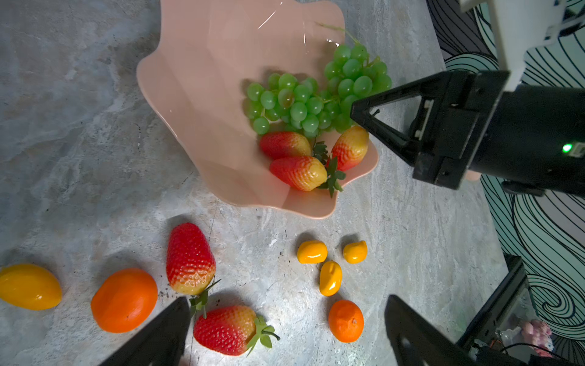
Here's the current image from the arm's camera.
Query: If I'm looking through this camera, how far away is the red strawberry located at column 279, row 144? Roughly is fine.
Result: 23 centimetres
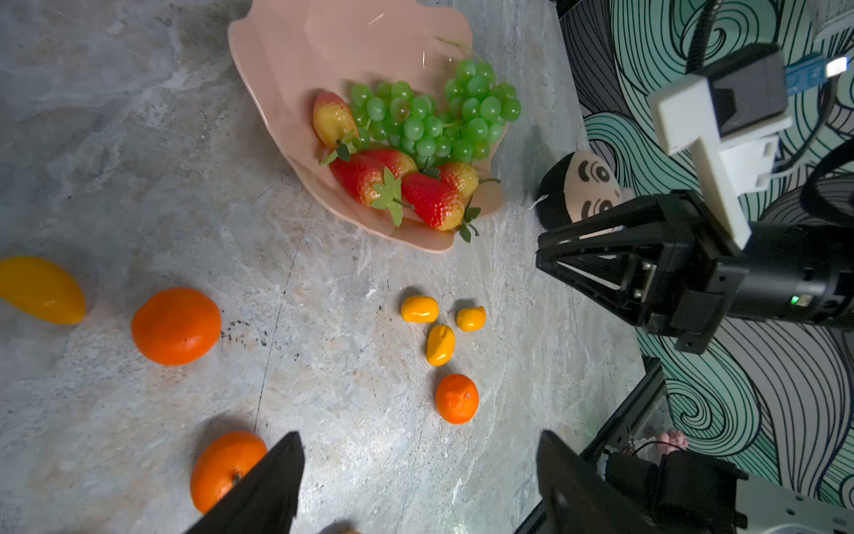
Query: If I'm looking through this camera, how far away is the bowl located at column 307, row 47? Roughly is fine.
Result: 25 centimetres
